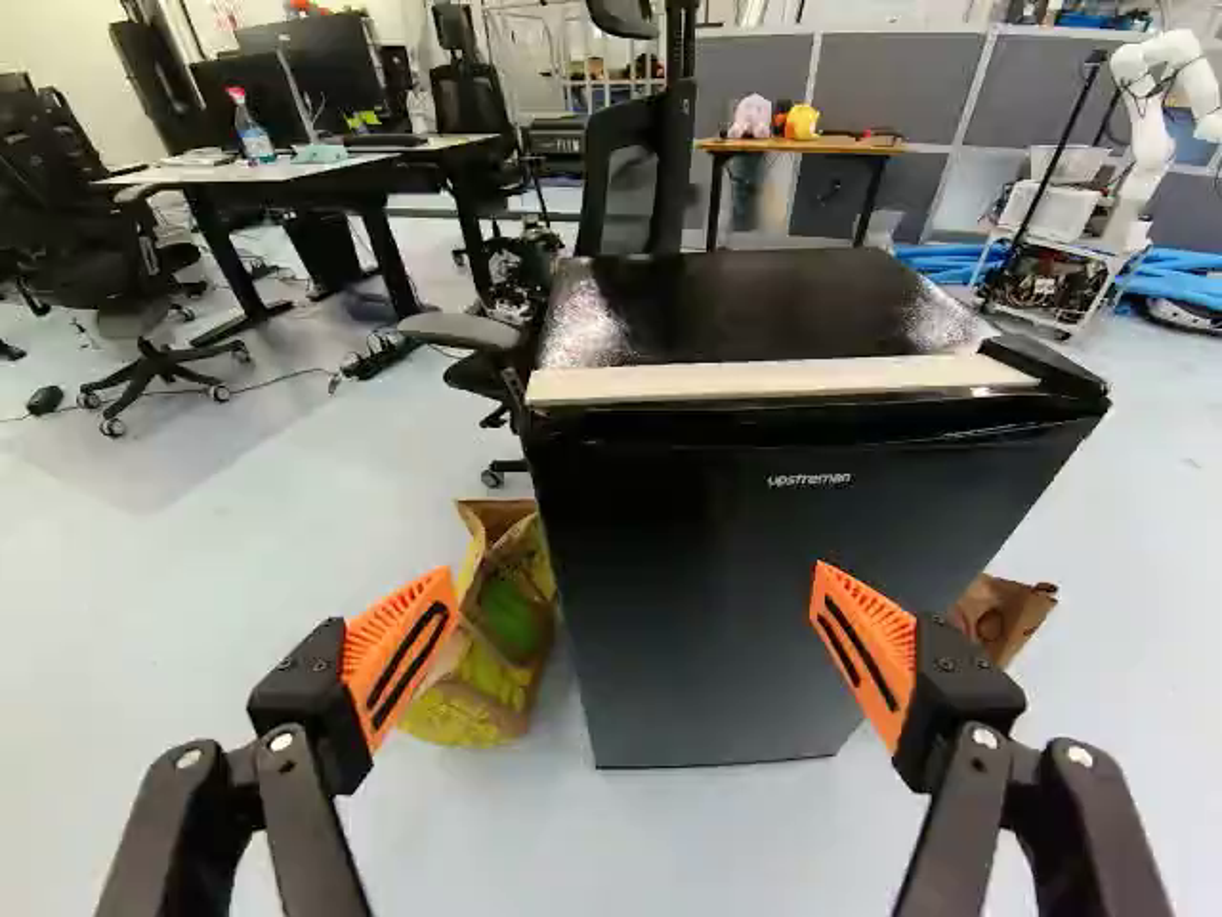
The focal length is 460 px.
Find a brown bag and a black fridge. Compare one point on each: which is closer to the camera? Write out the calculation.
Brown bag: at (999, 612), depth ≈ 80.8 cm
Black fridge: at (694, 511), depth ≈ 40.5 cm
Comparison: 40.5 < 80.8
Closer: black fridge
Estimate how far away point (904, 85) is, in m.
2.360
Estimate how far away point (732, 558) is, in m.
0.451
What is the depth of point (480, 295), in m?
2.482
